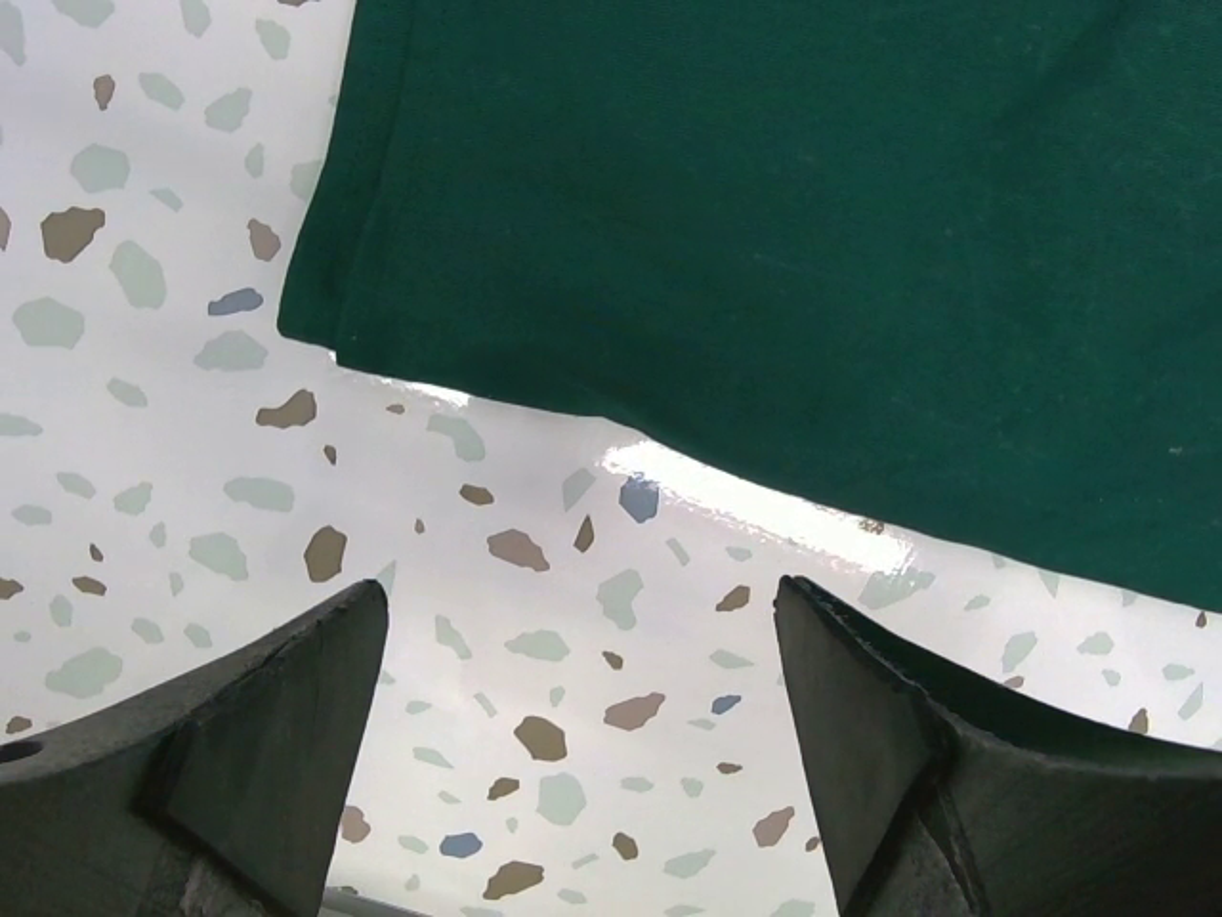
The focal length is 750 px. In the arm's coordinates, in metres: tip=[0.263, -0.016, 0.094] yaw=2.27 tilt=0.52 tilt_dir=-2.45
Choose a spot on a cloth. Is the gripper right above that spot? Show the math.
Cloth: at (881, 256)
Where the gripper would land: (591, 458)
Gap right in the image ≈ 0.081 m
Gap up in the image ≈ 0.061 m
Image right, in the arm's axes = (cos(yaw), sin(yaw)) = (cos(2.27), sin(2.27)) = (-0.644, 0.765)
Image up, in the arm's axes = (-sin(yaw), cos(yaw)) = (-0.765, -0.644)
Move = gap right × image right + gap up × image up = 0.081 × (-0.644, 0.765) + 0.061 × (-0.765, -0.644) = (-0.099, 0.023) m
Target = tip + move = (0.263, -0.016) + (-0.099, 0.023) = (0.164, 0.007) m
Distance to move = √((-0.099)² + 0.023²) = 0.102 m
Lined up (within 0.02 m)? 0.102 ≥ 0.02, so no
